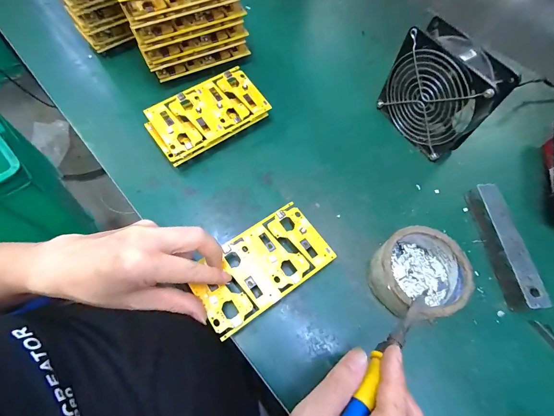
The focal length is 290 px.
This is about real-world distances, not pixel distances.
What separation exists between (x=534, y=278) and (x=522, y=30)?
207.4 centimetres

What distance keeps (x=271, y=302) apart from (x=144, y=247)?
0.425 feet

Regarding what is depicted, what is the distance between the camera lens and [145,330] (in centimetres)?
32.5

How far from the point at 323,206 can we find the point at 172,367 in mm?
246

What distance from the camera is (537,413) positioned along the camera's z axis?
10.72 inches

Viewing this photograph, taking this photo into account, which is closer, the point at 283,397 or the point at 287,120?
the point at 283,397

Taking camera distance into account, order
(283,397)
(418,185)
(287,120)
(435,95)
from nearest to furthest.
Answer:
(283,397)
(435,95)
(418,185)
(287,120)

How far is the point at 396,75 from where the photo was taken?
368 mm

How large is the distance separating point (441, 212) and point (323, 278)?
0.551 feet

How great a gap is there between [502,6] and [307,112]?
2.17 metres

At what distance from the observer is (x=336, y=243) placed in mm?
333

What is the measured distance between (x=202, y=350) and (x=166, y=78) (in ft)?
1.19

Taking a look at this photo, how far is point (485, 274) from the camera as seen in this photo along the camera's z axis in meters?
0.32

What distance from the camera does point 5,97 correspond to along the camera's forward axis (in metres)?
1.38

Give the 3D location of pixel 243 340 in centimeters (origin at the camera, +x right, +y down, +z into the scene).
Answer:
(-3.3, 13.0, 28.7)

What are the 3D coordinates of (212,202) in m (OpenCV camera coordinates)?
(-0.077, -0.006, 0.350)

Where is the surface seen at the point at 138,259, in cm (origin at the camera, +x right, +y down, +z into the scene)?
(-10.6, 3.9, 22.3)

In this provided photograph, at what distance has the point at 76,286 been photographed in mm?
235

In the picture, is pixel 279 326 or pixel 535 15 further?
pixel 535 15

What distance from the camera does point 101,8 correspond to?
395mm

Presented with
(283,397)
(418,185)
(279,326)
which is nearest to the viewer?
(283,397)

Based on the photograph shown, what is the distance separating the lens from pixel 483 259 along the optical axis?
329 millimetres
